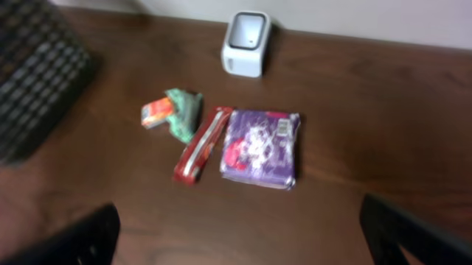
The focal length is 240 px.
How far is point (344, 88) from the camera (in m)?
0.480
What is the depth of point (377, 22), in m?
0.484
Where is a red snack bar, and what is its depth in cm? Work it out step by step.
Position in the image: (197, 152)
Opposite edges: (181, 181), (221, 107)
Apparent size = sqrt((221 - 181)^2 + (181 - 107)^2) = 84 px
Physical size ≈ 16.6 cm
Depth = focal length * physical size / apparent size = 240 * 16.6 / 84 = 47.4 cm
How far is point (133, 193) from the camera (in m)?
0.470
